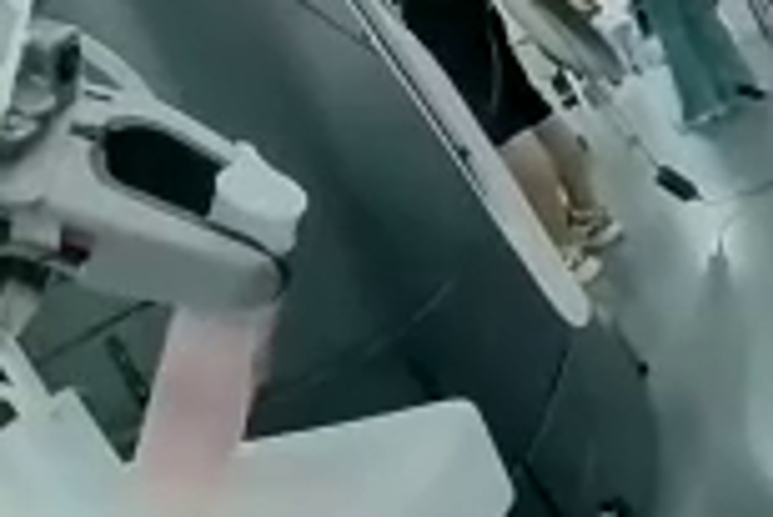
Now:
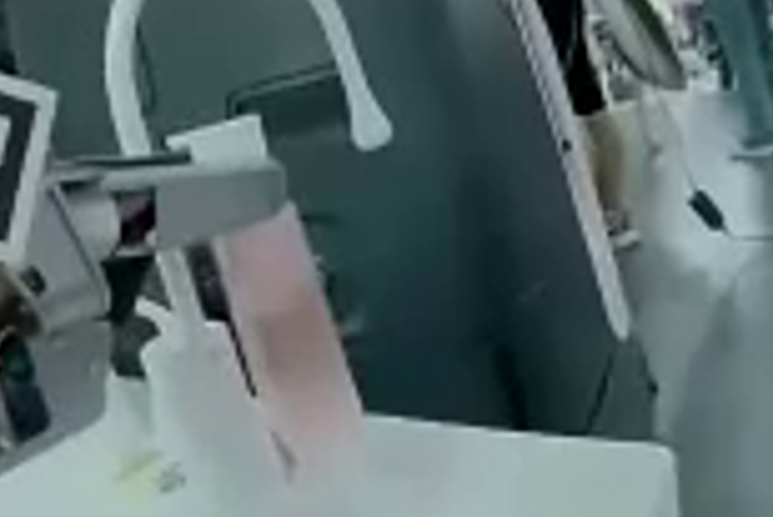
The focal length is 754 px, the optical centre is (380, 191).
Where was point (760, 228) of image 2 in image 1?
[731, 187]
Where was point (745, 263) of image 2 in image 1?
[724, 224]
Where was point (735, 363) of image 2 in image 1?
[732, 323]
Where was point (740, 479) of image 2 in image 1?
[752, 434]
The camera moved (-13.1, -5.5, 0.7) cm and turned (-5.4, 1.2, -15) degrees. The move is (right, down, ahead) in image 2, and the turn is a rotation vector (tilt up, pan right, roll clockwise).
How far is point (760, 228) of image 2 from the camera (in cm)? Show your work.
Match in image 1: (731, 187)
Lens distortion: too large to triangulate
Depth ≈ 223.0 cm
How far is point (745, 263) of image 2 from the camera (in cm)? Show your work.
Match in image 1: (724, 224)
Lens distortion: too large to triangulate
Depth ≈ 200.0 cm
